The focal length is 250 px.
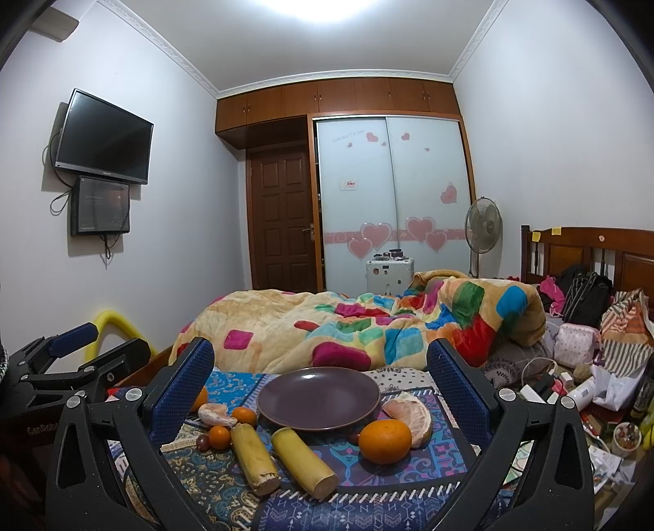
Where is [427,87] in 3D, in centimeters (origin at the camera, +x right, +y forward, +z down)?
(111.7, 191.9, -189.8)

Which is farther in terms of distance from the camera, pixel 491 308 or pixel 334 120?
pixel 334 120

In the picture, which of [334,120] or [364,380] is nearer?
[364,380]

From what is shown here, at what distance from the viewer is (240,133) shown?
93.77 inches

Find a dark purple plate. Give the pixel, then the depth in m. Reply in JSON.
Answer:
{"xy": [319, 398], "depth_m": 0.384}

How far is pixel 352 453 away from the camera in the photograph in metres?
0.252

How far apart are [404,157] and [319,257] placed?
1240 millimetres

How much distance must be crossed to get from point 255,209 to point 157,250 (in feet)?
5.224

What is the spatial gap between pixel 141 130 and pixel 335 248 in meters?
1.866

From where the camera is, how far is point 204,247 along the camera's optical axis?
7.153 ft

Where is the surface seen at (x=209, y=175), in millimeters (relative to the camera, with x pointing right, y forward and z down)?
(-1095, 2216, -954)

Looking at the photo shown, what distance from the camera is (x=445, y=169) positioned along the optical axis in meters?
2.042

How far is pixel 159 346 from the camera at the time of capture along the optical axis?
143.8 cm

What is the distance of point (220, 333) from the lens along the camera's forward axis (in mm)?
804

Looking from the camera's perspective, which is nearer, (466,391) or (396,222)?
(466,391)

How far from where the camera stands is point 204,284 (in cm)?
214.8

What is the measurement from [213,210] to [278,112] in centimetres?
118.6

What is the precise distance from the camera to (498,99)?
48.37 inches
